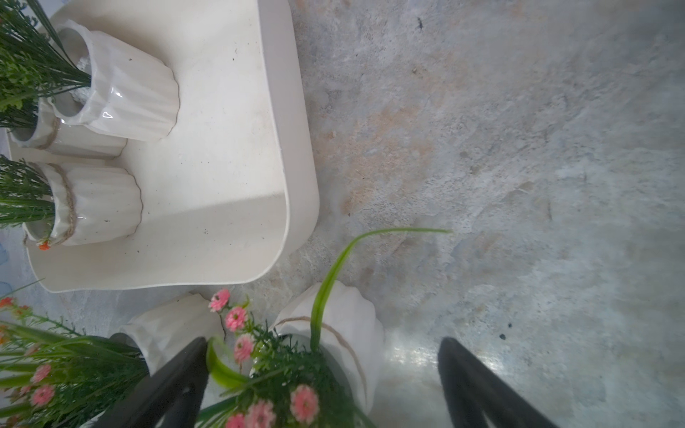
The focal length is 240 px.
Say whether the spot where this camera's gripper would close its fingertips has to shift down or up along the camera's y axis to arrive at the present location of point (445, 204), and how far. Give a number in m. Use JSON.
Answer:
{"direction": "up", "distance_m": 0.058}

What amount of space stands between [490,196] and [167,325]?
31.4cm

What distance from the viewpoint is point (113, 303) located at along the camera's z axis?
13.35 inches

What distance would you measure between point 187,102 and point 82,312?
349 millimetres

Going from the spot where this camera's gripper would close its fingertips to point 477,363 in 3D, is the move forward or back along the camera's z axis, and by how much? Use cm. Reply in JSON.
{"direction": "back", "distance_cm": 1.7}

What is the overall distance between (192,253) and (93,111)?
0.501 ft

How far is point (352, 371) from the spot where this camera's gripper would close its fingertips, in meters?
0.066

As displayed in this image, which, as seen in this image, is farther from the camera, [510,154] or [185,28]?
[185,28]

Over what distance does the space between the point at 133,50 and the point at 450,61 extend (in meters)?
0.290

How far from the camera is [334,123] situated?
216mm

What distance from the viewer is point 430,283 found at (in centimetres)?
19.9

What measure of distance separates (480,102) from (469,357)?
0.170 metres

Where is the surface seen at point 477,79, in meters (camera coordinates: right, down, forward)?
(0.111, -0.093, 0.178)

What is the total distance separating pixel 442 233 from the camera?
19.3cm

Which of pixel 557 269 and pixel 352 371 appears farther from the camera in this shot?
pixel 557 269

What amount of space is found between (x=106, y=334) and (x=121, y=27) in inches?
14.67

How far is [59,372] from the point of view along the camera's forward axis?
6.95 inches

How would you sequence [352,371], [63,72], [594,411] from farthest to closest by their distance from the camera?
[63,72] > [594,411] > [352,371]

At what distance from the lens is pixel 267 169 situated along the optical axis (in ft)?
0.783

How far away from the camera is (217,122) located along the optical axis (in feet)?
0.834

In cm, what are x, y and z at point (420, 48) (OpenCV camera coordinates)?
(7.3, -12.2, 18.9)

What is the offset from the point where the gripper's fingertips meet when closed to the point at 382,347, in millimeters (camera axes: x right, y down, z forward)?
(47, 56, 111)

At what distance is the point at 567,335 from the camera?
0.170 m

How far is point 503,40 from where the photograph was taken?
0.561 feet

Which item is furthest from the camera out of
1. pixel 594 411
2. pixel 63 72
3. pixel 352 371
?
pixel 63 72

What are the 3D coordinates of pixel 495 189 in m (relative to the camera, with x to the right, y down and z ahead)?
(0.125, -0.017, 0.179)
